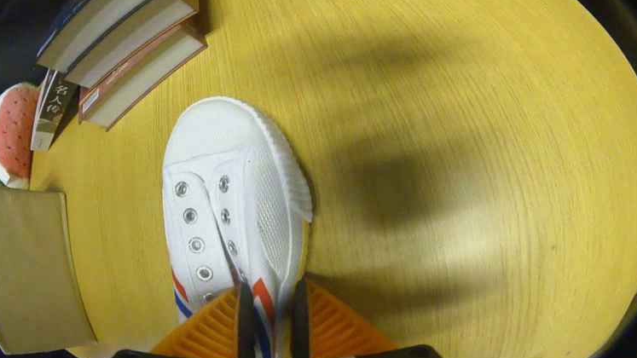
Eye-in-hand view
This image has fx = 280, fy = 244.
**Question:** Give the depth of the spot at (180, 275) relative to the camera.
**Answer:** roughly 137 mm

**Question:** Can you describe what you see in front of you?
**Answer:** A white sneaker with red and blue stripes lies on a yellow wood-grain table at your orange gripper fingers, with several books and a watermelon-patterned item near the edge.

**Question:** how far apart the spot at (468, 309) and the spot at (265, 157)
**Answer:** roughly 161 mm

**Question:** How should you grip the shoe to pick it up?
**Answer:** Pinch its sides gently, without crushing it.

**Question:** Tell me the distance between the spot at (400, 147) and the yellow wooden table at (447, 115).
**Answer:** roughly 39 mm

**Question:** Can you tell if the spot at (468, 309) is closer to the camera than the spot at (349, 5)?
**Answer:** yep

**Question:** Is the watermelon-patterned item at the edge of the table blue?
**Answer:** No, the watermelon-patterned item is red or pink with dark seed marks.

